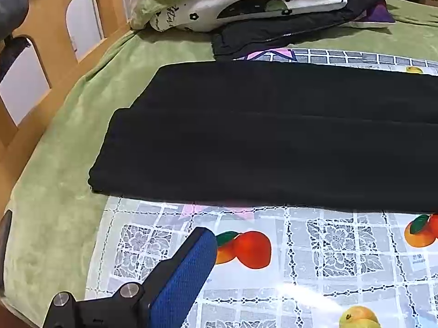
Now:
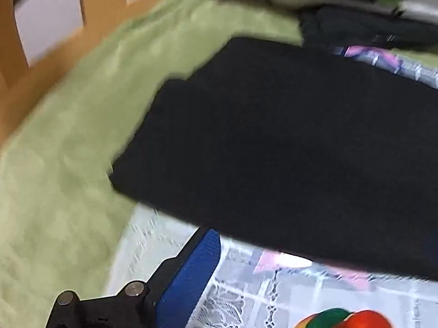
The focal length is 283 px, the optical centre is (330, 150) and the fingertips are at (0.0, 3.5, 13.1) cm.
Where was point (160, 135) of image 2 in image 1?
[117, 149]
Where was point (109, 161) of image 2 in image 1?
[87, 174]
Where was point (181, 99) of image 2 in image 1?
[127, 122]
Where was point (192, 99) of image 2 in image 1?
[135, 120]
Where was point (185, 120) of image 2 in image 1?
[131, 135]
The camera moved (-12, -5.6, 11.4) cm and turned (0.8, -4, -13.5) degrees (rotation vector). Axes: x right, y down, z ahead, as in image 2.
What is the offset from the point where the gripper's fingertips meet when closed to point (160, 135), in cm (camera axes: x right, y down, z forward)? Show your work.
Match in image 1: (117, 149)
Lens distortion: too large to triangulate
Estimated depth: about 25.3 cm
Right of the camera: about -17.5 cm
Down from the camera: about -1.6 cm
From the fingertips = (right, down, depth) - fingertips = (-17.5, -1.6, 25.3) - (0.0, 3.5, 13.1) = (-17.5, -5.1, 12.2) cm
Is that point where the fingertips would close? no
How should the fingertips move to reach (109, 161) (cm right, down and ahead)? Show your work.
Match in image 1: (87, 174)
Lens distortion: too large to triangulate
Estimated depth: about 24.1 cm
Right of the camera: about -24.3 cm
Down from the camera: about 1.1 cm
From the fingertips = (right, down, depth) - fingertips = (-24.3, 1.1, 24.1) - (0.0, 3.5, 13.1) = (-24.3, -2.4, 11.0) cm
Is that point where the fingertips would close? no
